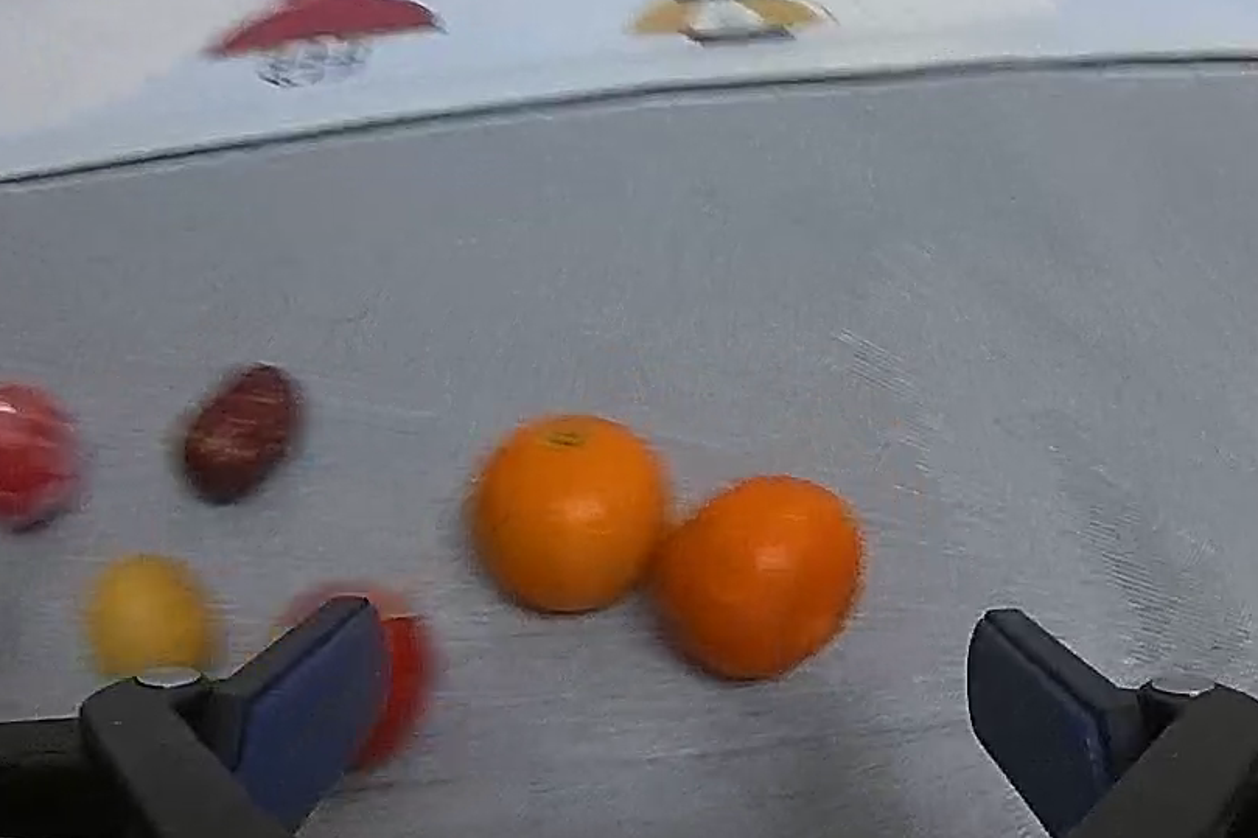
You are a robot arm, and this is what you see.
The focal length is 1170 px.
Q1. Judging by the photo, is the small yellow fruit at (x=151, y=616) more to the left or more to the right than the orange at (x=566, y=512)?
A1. Left.

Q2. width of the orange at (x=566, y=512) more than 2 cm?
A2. Yep.

